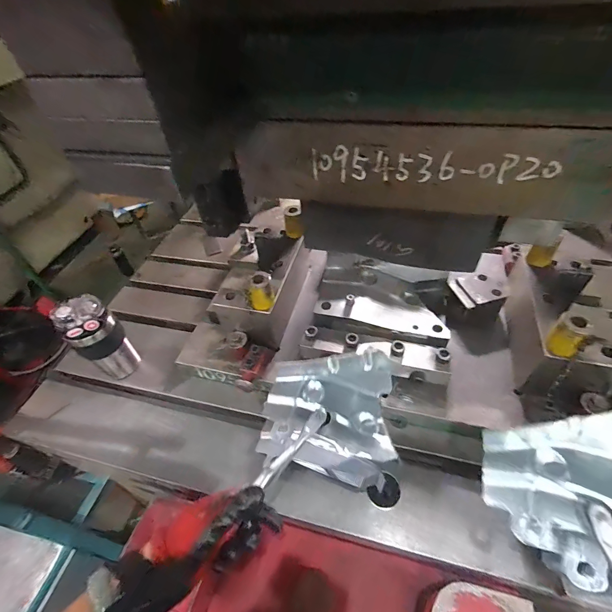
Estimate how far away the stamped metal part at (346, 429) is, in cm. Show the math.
Edge pixels: (256, 450), (395, 450)
Real size ≈ 21.3 cm
Apparent size = 395 − 256 = 139 px
Focal length ≈ 340 px
Depth = focal length × real size ÷ apparent size = 340 × 21.3 ÷ 139 = 52.1 cm
